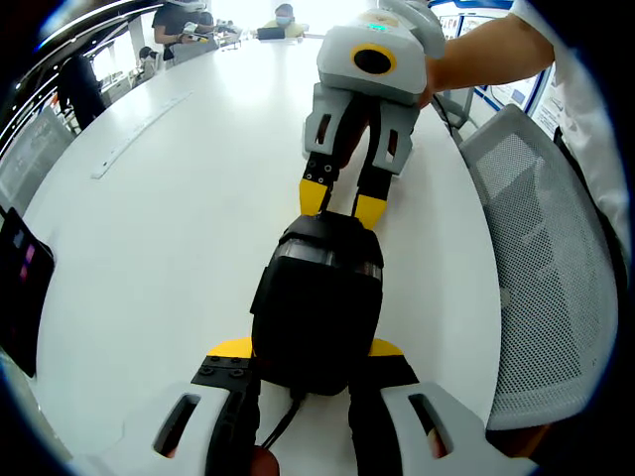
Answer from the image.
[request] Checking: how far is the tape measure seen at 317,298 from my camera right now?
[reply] Roughly 2.5 inches.
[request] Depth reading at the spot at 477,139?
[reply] It's 9.8 inches away.
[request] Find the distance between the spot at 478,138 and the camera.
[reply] Maybe 9.7 inches.
